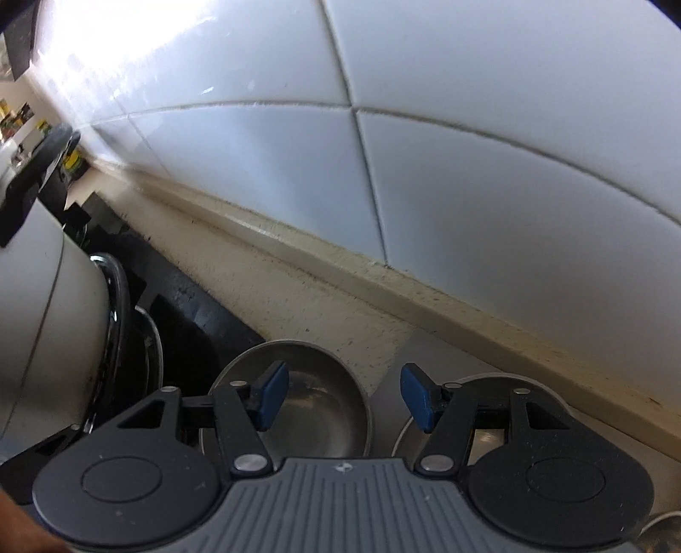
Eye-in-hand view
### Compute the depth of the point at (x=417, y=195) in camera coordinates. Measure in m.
~0.157 meters

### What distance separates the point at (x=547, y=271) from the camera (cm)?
~13.8 centimeters

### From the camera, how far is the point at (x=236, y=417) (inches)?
~2.9 inches

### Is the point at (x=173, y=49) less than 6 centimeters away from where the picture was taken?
no

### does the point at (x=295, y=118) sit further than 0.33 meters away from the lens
no

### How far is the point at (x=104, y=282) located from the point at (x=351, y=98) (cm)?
~26.4 centimeters

